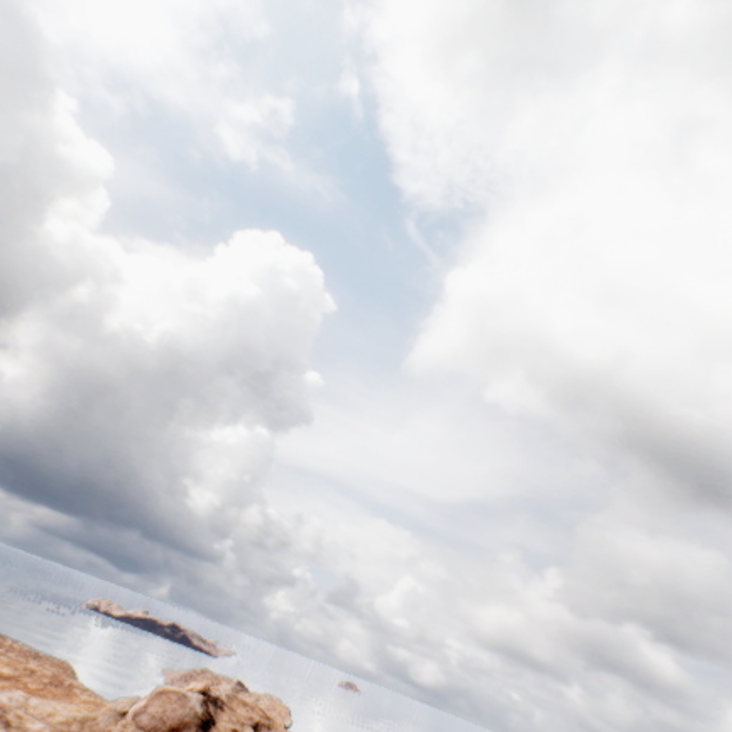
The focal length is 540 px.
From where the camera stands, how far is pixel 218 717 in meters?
44.0

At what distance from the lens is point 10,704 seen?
36501 millimetres

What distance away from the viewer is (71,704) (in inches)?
1671

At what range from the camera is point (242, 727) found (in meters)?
44.7

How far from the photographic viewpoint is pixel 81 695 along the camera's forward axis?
4493cm

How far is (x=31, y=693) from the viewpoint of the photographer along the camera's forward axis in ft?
133

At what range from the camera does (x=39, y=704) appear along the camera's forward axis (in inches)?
1526
